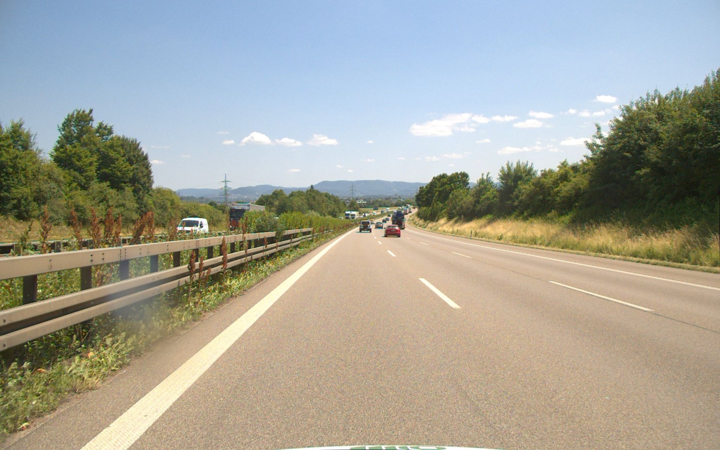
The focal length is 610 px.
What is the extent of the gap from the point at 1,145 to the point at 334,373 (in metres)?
49.1

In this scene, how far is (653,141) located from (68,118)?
55381mm

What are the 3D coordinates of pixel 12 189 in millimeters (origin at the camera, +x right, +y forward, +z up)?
(-28581, 48999, 2476)

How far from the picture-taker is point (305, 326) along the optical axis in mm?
9084

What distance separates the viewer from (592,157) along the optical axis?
49.2m

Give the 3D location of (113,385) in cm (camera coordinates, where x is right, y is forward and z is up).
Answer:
(-236, 566, -146)

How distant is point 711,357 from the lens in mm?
7383

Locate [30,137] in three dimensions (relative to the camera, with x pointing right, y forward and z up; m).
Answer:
(-29.78, 53.69, 7.13)

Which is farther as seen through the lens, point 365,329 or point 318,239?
point 318,239

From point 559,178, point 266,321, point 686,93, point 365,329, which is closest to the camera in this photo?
point 365,329

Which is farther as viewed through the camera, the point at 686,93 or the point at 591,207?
the point at 591,207

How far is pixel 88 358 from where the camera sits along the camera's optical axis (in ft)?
20.9

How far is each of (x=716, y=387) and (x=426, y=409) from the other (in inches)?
120

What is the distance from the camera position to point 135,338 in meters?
7.24

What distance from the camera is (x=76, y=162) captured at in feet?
200

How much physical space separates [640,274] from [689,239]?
12885mm

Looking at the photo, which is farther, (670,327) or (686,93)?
(686,93)

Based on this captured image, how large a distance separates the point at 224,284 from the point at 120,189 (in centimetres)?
6109

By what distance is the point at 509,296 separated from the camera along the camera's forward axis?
13.4 metres

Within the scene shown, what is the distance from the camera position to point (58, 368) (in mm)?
5833

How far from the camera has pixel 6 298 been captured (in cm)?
680

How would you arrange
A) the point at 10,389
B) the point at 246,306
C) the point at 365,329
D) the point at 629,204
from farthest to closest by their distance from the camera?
the point at 629,204 → the point at 246,306 → the point at 365,329 → the point at 10,389

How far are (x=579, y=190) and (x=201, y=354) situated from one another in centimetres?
4672
